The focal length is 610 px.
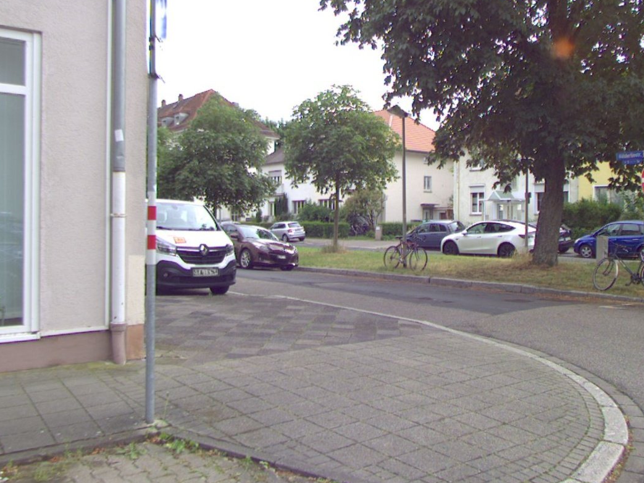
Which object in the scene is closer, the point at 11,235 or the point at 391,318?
the point at 11,235

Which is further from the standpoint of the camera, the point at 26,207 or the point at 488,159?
the point at 488,159

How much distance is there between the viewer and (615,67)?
1742 centimetres

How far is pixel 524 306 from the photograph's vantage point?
10481 millimetres

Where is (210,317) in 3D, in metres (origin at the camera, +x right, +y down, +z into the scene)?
(-1.56, 1.03, 8.67)

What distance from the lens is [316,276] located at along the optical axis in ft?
54.1

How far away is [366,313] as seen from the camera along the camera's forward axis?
957 cm

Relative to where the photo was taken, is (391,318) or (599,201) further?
(599,201)

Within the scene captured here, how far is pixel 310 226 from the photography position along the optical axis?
4935 cm

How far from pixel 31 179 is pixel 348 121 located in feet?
62.8

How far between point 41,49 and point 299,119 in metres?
20.5

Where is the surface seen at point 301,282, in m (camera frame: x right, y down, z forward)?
(-0.48, 0.93, 14.69)

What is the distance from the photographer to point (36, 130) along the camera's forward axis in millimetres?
5586

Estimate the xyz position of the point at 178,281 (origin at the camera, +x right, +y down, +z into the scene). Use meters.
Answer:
(-2.68, 0.72, 11.50)

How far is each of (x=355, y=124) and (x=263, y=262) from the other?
7665mm

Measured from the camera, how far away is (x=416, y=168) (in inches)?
2006

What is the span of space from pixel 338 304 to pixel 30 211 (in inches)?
255

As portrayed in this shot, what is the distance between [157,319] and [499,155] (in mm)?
14108

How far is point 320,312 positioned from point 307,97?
57.6 feet

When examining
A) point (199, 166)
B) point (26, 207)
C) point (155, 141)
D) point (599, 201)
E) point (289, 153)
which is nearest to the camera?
point (26, 207)

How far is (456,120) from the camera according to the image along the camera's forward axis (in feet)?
56.5

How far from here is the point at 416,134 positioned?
2053 inches

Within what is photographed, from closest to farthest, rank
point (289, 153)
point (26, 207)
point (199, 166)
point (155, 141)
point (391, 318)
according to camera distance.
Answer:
point (26, 207) < point (391, 318) < point (289, 153) < point (199, 166) < point (155, 141)
